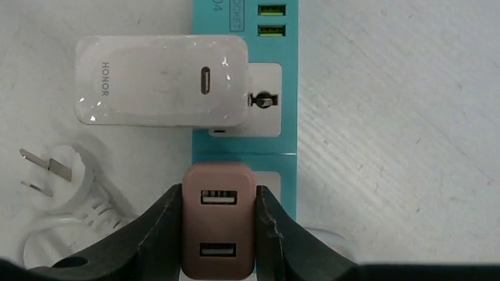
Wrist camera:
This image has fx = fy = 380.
If the goal is to get the white charger near (x=163, y=80) farther from the photo's vertical midline, should I tap its right or left side? -> Right.
To push the white charger near (x=163, y=80) aside, should the gripper travel along the right or left part of the frame? -> Left.
